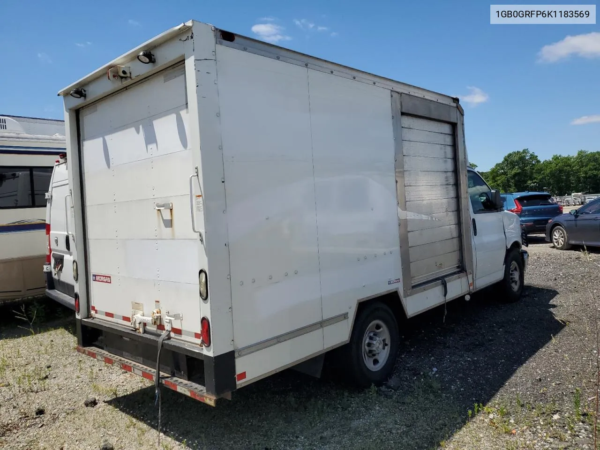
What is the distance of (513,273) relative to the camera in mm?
7207

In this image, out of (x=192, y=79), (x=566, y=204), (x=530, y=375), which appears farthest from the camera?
(x=566, y=204)

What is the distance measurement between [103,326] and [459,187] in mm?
4550

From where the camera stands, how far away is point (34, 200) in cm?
770

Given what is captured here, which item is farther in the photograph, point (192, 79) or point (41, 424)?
point (41, 424)

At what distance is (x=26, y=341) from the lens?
6.39 m

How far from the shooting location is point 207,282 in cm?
298

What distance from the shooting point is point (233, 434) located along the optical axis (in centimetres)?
359

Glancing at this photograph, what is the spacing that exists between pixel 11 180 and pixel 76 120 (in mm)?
3997

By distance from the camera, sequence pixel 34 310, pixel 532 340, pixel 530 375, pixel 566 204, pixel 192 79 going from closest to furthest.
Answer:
pixel 192 79 → pixel 530 375 → pixel 532 340 → pixel 34 310 → pixel 566 204

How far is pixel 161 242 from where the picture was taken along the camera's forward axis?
141 inches

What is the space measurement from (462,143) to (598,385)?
3275 mm

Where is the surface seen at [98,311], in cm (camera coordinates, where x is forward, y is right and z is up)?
(439, -202, -87)

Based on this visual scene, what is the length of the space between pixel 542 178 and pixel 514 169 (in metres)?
4.81

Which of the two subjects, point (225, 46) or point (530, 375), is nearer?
point (225, 46)

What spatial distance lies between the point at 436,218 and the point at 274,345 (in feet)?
9.48

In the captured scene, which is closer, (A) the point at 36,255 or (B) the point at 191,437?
(B) the point at 191,437

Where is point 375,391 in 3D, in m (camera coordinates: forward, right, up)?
(4.12, 0.71, -1.57)

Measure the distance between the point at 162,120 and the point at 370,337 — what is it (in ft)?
9.04

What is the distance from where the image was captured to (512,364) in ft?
15.4

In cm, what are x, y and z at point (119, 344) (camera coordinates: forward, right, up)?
(407, -167, -111)

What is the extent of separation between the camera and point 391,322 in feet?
14.8

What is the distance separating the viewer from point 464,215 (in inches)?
227
